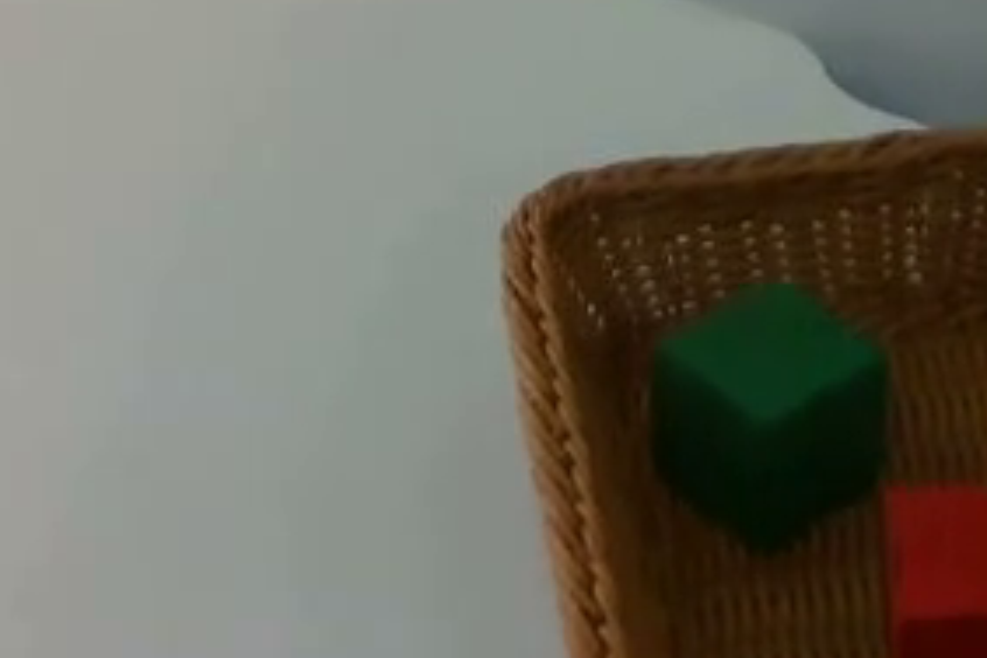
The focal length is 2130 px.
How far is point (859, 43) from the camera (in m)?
0.82
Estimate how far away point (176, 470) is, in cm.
65.4
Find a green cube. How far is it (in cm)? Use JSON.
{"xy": [764, 386], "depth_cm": 58.7}
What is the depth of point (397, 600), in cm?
61.3
